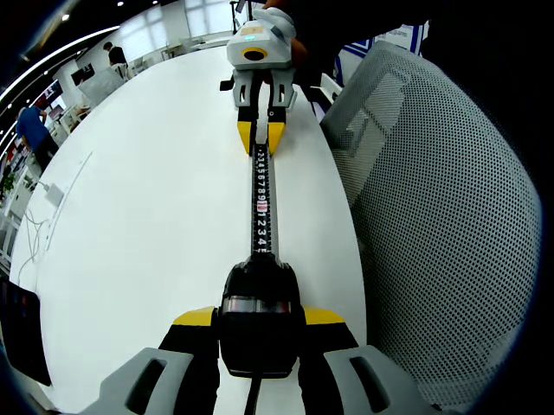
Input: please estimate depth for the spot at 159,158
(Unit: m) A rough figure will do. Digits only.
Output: 0.27
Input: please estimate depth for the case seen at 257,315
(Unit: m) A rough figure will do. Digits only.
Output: 0.08
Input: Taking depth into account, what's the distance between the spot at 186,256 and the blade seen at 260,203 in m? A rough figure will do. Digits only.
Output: 0.10
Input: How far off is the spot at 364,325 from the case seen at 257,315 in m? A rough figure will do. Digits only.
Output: 0.13
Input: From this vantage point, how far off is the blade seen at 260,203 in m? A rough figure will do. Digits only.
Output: 0.21
